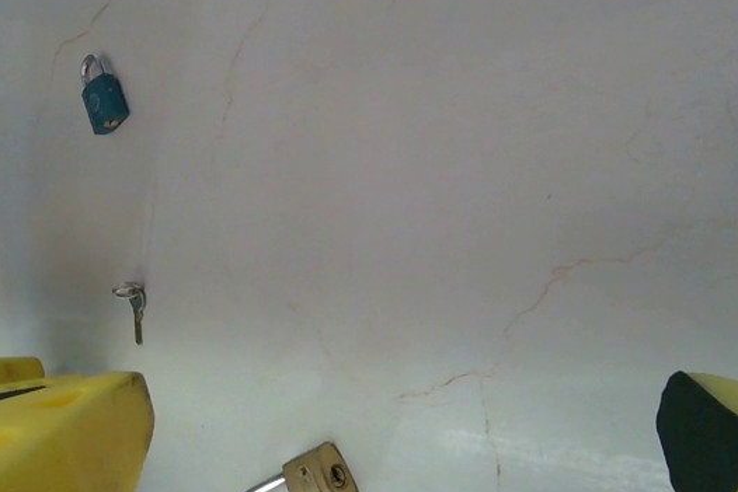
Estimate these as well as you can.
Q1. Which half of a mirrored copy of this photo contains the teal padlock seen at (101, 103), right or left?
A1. Right.

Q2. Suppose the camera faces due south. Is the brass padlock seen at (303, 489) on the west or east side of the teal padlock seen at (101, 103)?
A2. West.

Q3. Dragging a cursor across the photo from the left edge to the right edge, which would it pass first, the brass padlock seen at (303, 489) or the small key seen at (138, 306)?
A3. The small key.

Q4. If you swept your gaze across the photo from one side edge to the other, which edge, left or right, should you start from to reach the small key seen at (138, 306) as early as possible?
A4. Left.

